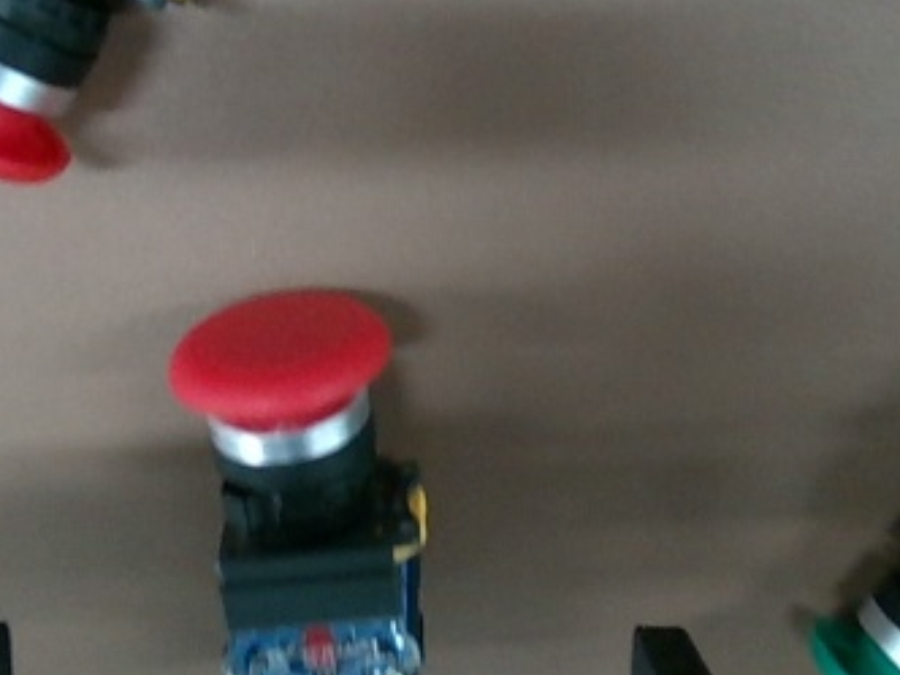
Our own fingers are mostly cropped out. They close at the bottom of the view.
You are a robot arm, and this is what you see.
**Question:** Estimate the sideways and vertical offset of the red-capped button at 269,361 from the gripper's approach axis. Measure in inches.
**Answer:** The gripper should go 0.4 in left and 1.6 in up.

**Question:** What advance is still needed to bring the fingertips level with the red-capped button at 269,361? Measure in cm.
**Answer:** 2.0 cm along the approach axis.

